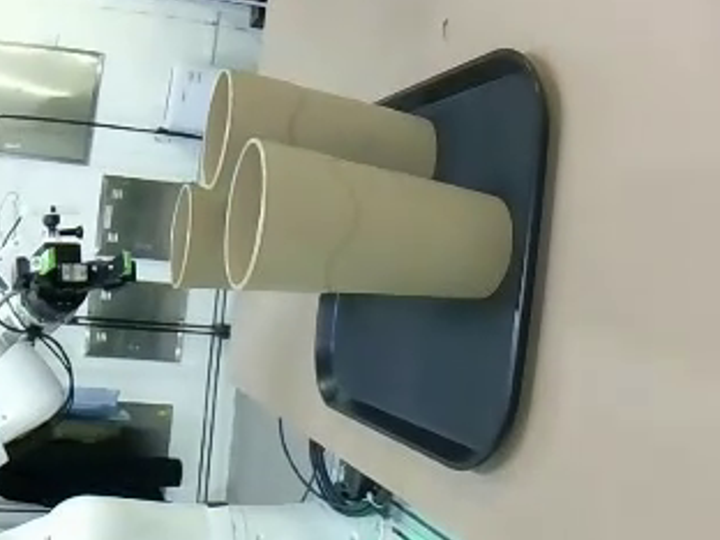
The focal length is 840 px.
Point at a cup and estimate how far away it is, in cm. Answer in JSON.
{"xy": [317, 220], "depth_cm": 43.6}
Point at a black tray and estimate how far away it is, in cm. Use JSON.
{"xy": [425, 370], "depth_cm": 58.2}
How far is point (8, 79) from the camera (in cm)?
392.5
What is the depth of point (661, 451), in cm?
36.4
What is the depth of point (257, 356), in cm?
102.6
